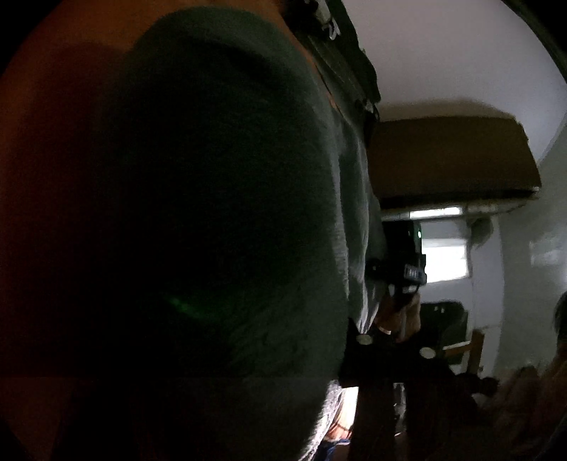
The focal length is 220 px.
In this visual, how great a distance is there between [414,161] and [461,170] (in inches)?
12.38

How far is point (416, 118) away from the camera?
1121 millimetres

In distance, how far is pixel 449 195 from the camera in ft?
3.126

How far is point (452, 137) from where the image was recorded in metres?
0.973

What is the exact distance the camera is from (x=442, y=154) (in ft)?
3.281

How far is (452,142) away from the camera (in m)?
0.971

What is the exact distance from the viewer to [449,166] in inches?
38.13

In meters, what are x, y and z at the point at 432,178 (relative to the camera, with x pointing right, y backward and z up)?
(0.874, -1.021, 0.354)

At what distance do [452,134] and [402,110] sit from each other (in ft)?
1.236

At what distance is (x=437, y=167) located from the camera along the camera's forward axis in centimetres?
101.0

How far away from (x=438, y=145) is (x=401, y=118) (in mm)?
332

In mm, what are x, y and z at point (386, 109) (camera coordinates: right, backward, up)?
(676, -1125, 845)

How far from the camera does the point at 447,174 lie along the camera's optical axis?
3.194 feet

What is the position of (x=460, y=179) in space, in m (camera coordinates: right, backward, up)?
(1.039, -0.927, 0.348)

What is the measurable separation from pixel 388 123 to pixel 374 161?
32.6 centimetres

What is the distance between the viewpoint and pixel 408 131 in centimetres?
113.1
